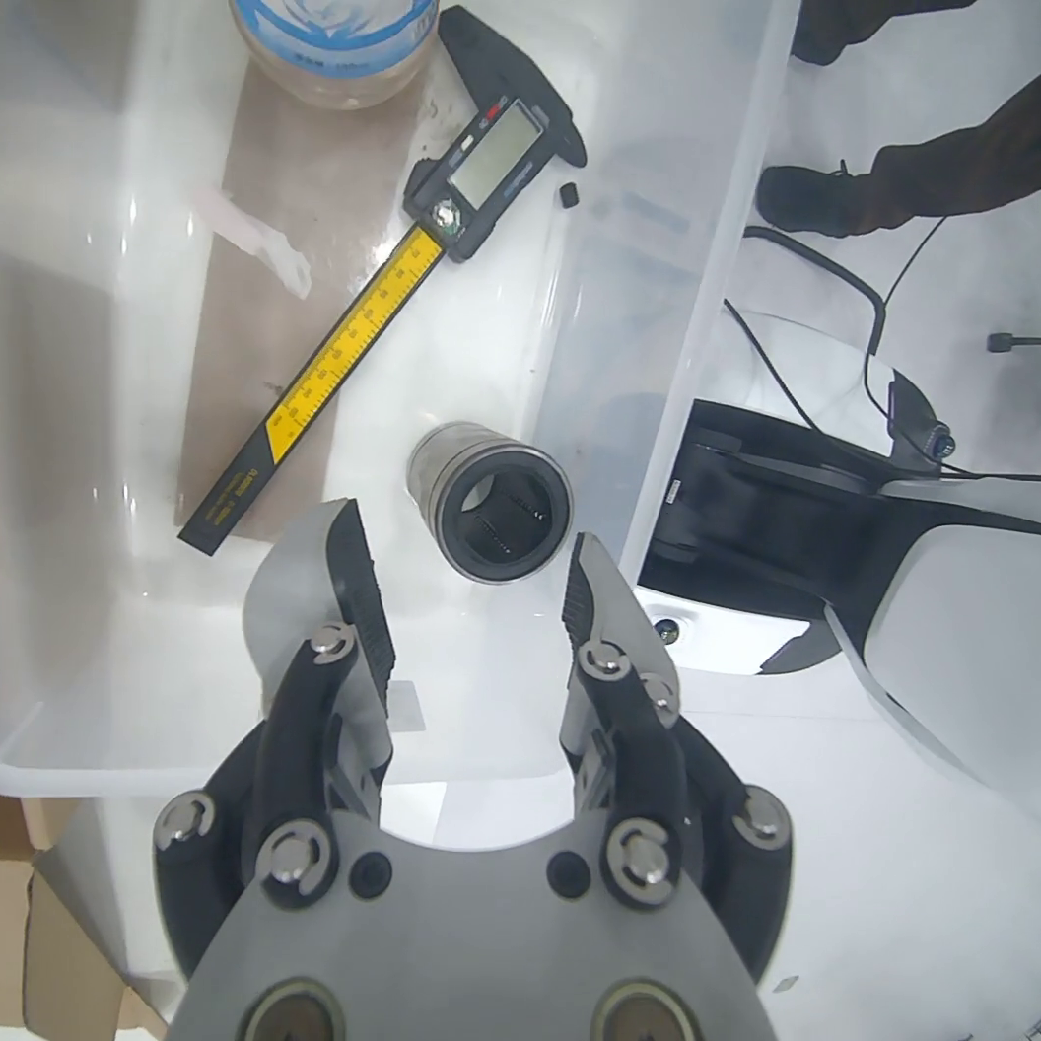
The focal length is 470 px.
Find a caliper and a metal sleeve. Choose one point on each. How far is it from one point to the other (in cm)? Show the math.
Caliper: at (361, 324), depth ≈ 18.7 cm
Metal sleeve: at (490, 504), depth ≈ 17.5 cm
Gap in the image plane ≈ 8.9 cm
Depth gap = 18.7 - 17.5 = 1.2 cm
Total distance = √(gap in the image plane² + depth gap²) = √(8.9² + 1.2²) = 9.0 cm
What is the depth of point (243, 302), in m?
0.181
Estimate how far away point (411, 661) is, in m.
0.250
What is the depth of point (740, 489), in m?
0.772
